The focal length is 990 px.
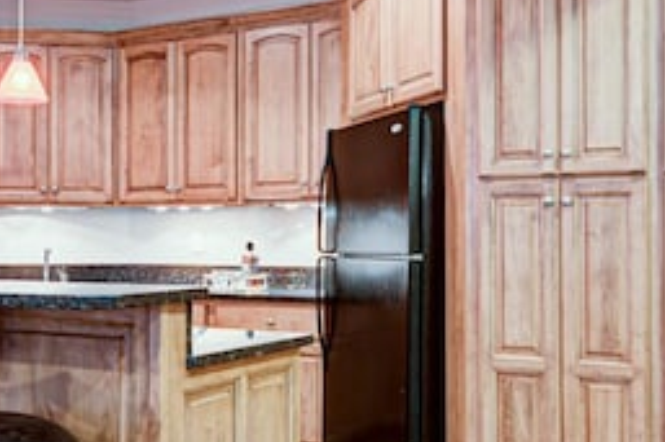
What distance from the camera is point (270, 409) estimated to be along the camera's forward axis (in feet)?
8.61

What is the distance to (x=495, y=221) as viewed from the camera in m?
3.72

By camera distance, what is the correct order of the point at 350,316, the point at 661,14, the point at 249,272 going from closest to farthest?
the point at 661,14
the point at 350,316
the point at 249,272

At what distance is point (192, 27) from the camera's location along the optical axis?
18.6 ft

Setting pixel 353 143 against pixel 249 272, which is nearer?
pixel 353 143

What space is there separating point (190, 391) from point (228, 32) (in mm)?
3661

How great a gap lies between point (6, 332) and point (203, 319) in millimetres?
2865

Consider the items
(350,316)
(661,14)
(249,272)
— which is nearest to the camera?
(661,14)

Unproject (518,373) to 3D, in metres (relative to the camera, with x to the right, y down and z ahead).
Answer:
(0.64, 0.54, 3.66)

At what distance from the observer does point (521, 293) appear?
144 inches

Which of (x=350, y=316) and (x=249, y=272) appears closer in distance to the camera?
(x=350, y=316)

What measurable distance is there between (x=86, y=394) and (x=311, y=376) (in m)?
2.82

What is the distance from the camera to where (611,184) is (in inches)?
140

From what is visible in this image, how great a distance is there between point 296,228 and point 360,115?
138cm

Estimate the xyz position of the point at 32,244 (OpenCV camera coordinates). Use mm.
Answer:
(-1952, 152, 6200)

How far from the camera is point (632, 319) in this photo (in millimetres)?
3509

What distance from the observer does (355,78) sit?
458 cm

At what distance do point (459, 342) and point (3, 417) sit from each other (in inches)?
79.7

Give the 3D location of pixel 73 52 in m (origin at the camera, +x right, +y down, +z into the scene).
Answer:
(-1.57, -1.03, 5.83)

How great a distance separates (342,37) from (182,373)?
2.90 metres

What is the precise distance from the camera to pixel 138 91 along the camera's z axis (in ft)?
19.2

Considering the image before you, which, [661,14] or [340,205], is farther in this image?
[340,205]

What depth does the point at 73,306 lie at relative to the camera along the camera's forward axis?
201 centimetres
